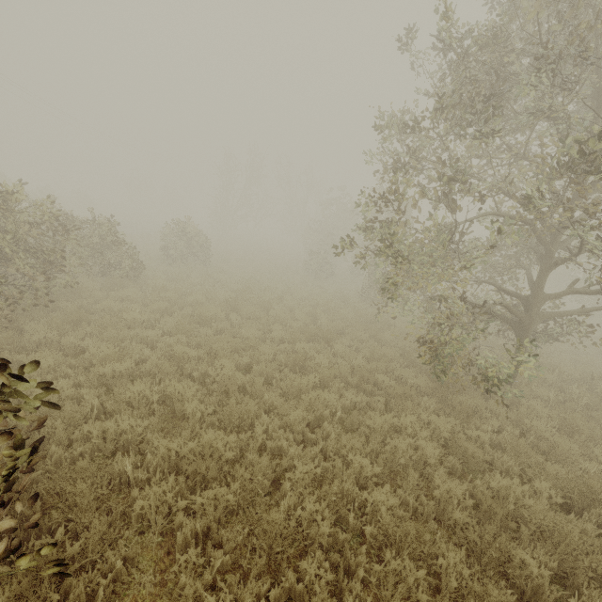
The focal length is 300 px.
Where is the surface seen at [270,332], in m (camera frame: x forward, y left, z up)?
(10.56, 1.07, -1.11)

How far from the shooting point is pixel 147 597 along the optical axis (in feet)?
10.1

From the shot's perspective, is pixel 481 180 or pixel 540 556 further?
pixel 481 180

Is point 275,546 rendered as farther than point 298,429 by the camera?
No

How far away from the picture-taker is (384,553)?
3758mm

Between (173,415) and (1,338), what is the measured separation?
14.7 feet

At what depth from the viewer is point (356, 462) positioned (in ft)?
15.4

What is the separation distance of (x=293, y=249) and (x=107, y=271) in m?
25.5

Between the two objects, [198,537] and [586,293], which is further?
[586,293]

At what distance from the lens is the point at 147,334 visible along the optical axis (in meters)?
8.33

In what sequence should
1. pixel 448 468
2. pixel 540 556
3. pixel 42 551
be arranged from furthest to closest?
pixel 448 468 → pixel 540 556 → pixel 42 551

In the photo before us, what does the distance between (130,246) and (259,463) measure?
11.5 m

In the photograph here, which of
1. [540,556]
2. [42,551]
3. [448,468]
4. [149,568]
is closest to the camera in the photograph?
[42,551]

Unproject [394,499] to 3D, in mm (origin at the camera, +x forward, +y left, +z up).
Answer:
(4242, -1319, -2804)

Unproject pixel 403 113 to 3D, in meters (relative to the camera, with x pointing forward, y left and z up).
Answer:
(8.02, -2.75, 5.00)

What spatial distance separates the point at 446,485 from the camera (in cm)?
443

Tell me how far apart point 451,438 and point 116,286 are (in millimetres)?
12021

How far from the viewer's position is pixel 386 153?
8000 mm

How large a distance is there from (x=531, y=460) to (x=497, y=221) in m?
4.57

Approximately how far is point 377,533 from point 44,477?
4450mm

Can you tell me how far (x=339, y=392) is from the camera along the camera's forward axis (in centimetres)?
710

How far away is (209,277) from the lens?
15.7 meters
